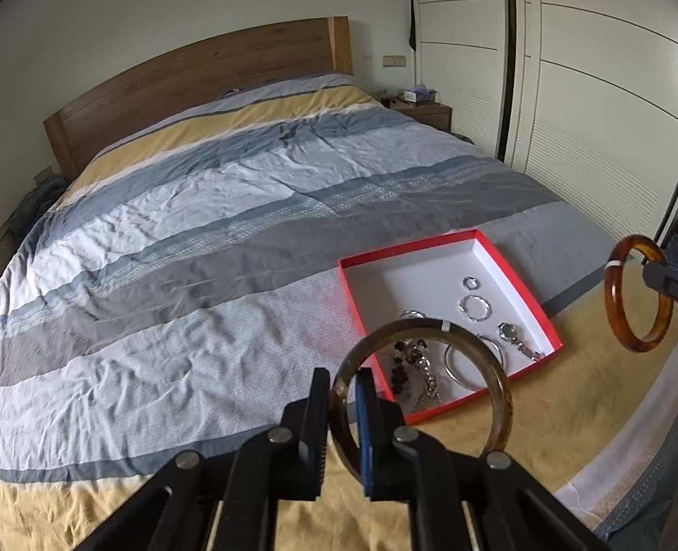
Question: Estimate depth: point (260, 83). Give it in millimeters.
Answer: 1394 millimeters

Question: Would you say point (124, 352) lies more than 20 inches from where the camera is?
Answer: No

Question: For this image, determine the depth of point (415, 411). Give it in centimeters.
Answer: 26.5 centimeters

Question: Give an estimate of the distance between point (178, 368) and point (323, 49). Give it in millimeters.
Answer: 1780 millimeters

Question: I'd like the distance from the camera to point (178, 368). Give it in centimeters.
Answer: 31.8 centimeters

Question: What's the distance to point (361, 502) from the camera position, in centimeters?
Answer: 20.5 centimeters

